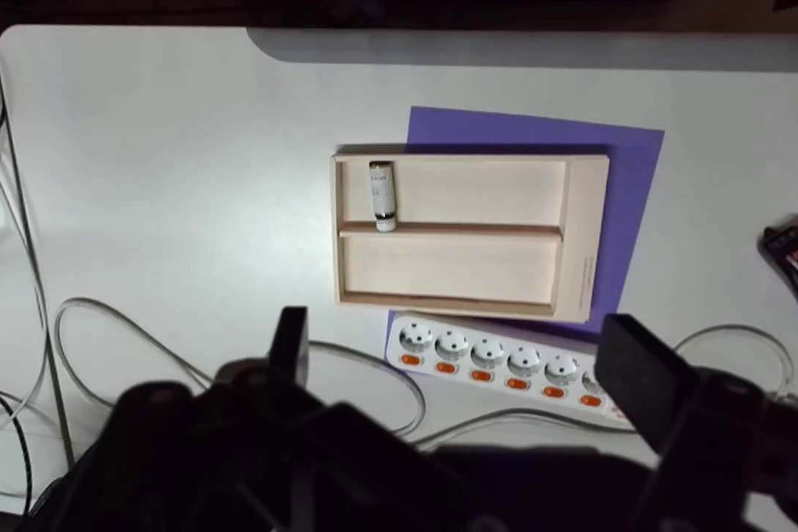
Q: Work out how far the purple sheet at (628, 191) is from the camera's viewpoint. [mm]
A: 576 millimeters.
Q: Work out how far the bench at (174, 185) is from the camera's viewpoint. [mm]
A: 662 millimeters.
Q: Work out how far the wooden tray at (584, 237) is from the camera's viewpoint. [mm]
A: 586 millimeters.
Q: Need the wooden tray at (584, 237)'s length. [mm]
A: close to 294 millimeters
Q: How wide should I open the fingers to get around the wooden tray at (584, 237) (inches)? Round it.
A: Approximately 7 inches.
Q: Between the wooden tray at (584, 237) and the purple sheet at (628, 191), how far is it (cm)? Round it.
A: Around 6 centimeters, point to point.
